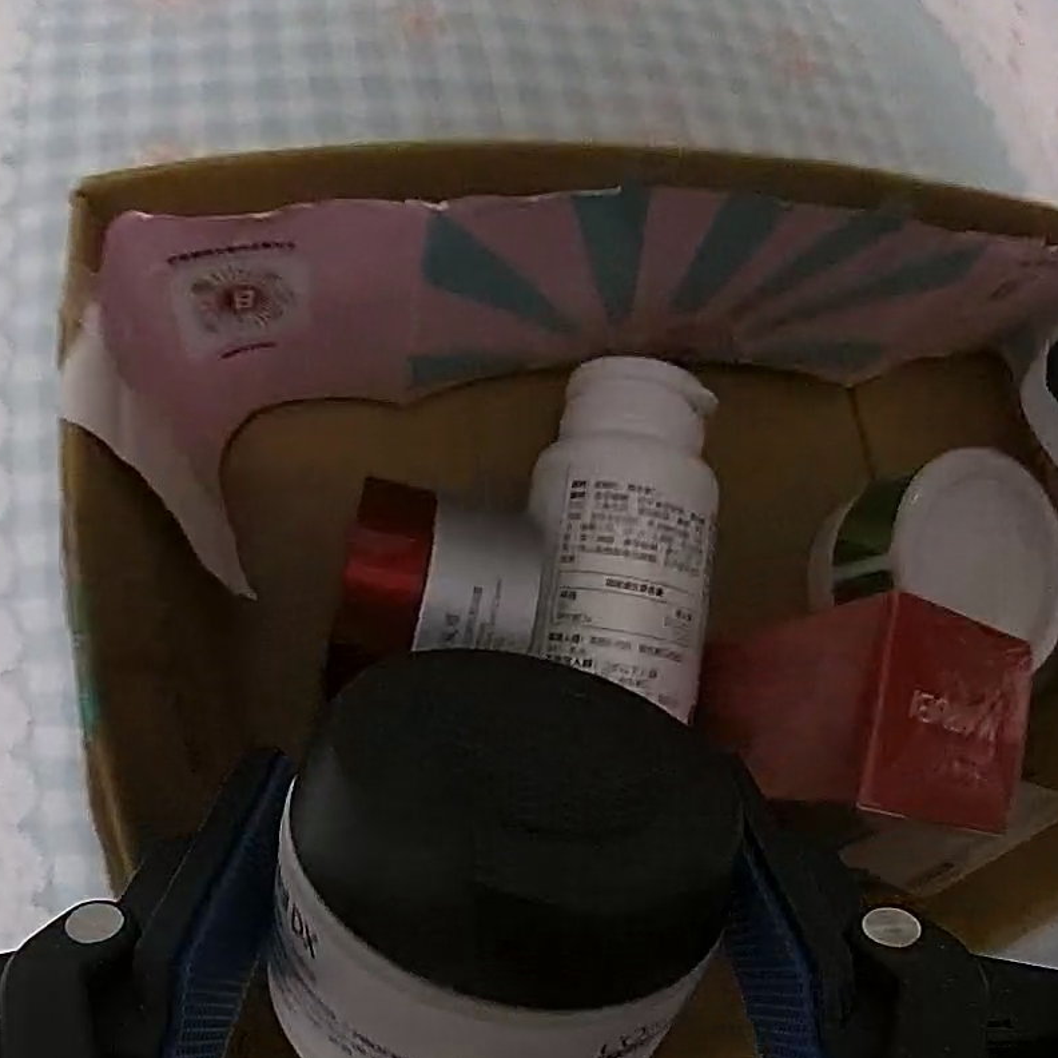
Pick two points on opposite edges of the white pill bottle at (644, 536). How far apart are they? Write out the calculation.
Actual span ≈ 4.2 cm
Edges: (538, 527), (714, 543)
Span in pixels = √((714 − 538)² + (543 − 527)²) = 177 px
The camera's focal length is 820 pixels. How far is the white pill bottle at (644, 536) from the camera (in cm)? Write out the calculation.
Depth = focal length × actual span ÷ span in pixels = 820 × 4.2 ÷ 177 = 19.5 cm
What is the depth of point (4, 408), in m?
0.194
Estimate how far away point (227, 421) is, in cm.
19.2
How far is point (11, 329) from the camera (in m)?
0.197
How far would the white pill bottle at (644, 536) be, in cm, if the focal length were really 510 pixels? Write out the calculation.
Depth = focal length × actual span ÷ span in pixels = 510 × 4.2 ÷ 177 = 12.1 cm
